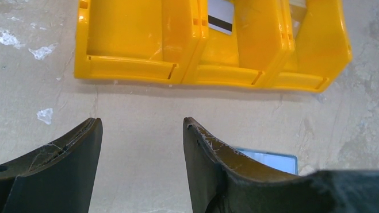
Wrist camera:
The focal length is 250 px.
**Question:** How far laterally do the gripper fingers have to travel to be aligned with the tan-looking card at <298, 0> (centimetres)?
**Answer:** right by 23.2

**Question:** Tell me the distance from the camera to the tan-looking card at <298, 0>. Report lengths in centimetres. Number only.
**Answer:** 38.1

